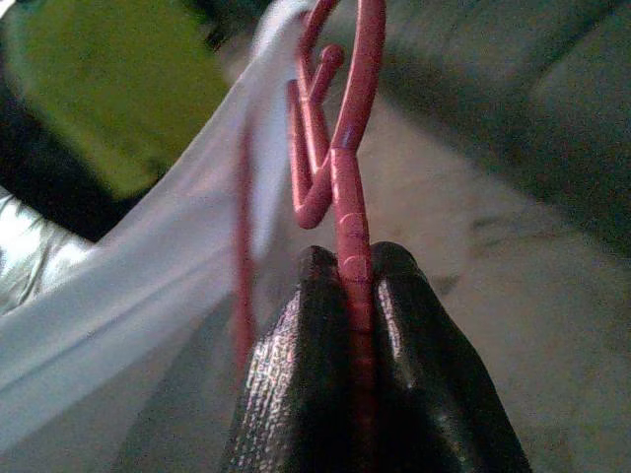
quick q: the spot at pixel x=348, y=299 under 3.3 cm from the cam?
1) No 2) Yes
1
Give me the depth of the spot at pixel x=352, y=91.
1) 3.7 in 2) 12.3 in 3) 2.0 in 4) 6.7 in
1
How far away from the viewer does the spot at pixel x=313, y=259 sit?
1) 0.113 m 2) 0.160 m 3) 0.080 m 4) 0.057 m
3
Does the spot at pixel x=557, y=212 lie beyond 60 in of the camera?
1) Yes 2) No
2
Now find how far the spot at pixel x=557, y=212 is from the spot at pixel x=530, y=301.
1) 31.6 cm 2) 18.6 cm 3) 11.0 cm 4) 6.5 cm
2
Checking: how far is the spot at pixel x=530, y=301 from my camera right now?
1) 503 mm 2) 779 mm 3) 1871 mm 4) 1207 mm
2
